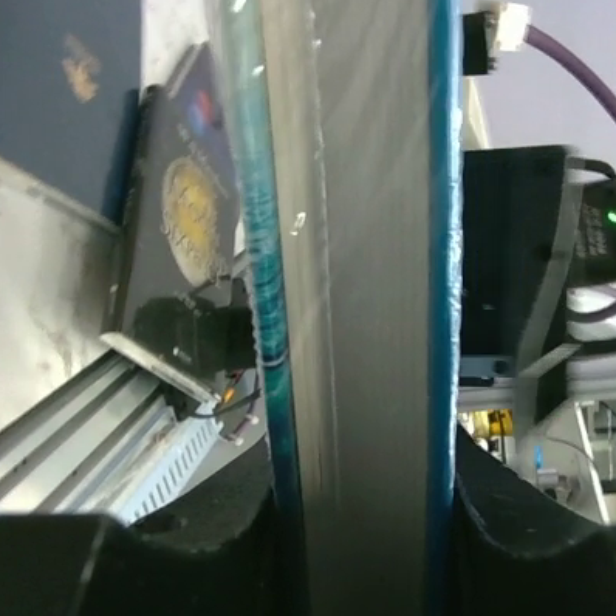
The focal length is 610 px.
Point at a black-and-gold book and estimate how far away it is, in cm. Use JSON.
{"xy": [186, 206], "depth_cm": 49.2}
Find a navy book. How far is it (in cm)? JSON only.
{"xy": [41, 67], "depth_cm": 36.7}
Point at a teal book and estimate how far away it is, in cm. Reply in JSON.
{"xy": [356, 260], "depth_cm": 7.3}
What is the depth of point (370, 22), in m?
0.07
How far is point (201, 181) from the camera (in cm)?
52.7
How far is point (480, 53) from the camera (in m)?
0.24
